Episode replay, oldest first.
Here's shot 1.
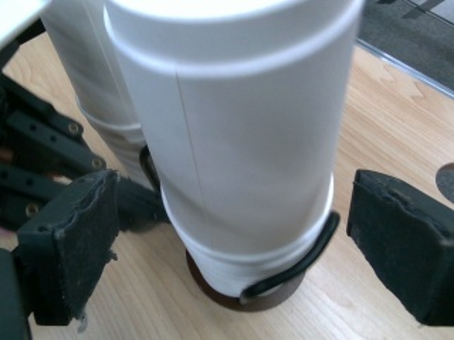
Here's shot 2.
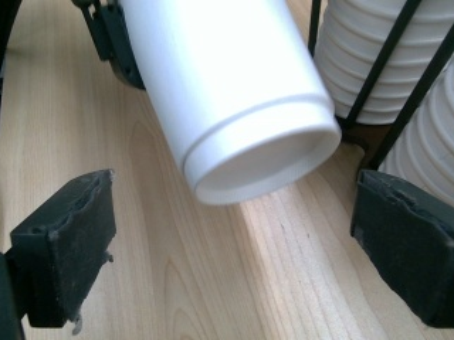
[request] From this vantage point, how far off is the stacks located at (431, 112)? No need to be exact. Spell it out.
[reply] Six inches.
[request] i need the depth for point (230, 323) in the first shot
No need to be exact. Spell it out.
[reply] Ten inches.
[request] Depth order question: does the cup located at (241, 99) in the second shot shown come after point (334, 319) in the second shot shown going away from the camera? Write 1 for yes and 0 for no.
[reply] 0
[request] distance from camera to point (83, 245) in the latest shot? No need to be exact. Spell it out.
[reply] Three inches.
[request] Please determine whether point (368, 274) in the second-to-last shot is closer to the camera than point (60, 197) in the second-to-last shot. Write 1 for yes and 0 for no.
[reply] 0
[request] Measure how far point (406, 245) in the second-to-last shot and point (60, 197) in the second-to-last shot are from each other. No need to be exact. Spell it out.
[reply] Three inches.
